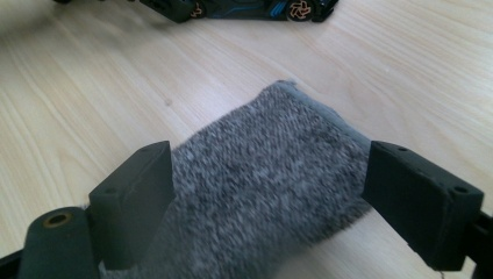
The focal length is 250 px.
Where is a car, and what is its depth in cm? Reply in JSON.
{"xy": [298, 14], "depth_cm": 20.5}
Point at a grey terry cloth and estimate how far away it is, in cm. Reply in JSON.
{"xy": [269, 169], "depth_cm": 14.2}
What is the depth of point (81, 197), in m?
0.162
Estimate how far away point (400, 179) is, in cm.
8.0
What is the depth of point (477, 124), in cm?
15.9
